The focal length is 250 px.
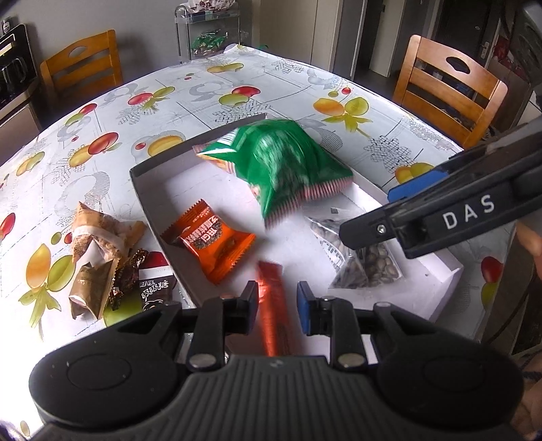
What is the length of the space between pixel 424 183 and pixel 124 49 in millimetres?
1516

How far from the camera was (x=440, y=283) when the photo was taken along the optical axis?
0.671 ft

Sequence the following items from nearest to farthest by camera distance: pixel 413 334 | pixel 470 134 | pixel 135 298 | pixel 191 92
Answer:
pixel 413 334, pixel 135 298, pixel 191 92, pixel 470 134

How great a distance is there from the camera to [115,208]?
257 mm

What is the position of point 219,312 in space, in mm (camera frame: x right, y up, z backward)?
(-21, -32, -88)

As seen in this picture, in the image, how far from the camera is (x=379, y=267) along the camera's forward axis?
199 mm

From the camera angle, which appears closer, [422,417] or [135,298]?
[422,417]

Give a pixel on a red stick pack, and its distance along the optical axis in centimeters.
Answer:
(273, 305), 16.4 centimeters

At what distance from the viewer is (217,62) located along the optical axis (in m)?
0.551

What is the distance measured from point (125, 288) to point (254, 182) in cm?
14.9

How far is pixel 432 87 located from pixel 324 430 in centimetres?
107.7

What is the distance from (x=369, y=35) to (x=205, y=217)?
10.844 ft

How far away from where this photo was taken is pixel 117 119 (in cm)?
38.2

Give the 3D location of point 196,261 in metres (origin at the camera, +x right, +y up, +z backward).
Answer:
(-0.068, -0.030, -0.211)

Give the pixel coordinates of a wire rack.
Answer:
[207,41]

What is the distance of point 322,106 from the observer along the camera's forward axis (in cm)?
40.2

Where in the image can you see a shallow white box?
(149,204)

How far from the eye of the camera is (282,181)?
20.2cm

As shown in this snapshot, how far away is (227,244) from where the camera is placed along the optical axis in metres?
0.210

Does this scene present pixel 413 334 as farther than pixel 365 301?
No
